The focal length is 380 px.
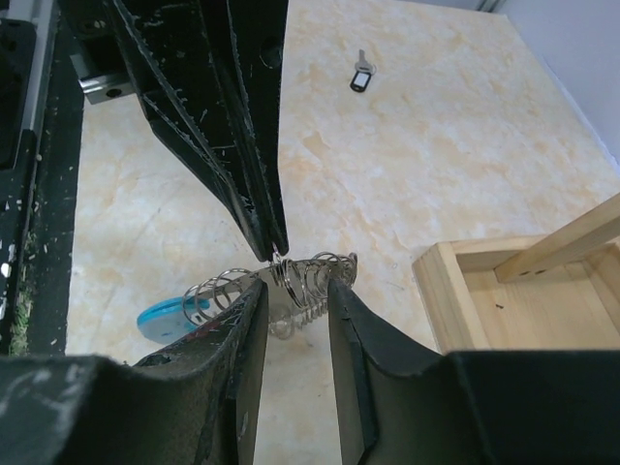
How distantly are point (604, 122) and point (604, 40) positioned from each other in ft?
0.401

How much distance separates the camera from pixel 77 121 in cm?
39.0

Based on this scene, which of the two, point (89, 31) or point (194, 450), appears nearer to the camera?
point (194, 450)

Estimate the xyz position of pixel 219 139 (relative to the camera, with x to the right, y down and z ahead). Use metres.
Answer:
(-0.029, -0.031, 0.123)

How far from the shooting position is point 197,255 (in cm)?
34.1

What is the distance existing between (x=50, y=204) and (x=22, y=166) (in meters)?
0.041

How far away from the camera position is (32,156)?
35.4cm

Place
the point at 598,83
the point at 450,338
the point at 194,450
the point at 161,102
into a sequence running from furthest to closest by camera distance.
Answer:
the point at 598,83 > the point at 450,338 > the point at 161,102 > the point at 194,450

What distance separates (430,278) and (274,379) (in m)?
0.169

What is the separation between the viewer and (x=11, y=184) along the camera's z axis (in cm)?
32.8

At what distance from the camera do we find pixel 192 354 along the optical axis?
3.04 inches

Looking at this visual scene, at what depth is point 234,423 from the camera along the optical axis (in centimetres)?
7.5

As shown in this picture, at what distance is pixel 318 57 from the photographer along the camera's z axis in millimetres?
519

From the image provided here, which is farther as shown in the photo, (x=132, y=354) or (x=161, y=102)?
(x=132, y=354)

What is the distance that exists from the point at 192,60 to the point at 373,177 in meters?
0.347

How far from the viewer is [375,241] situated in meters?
0.393

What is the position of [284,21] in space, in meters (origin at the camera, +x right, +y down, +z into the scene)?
(-0.007, -0.062, 0.109)

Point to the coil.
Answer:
[315,274]
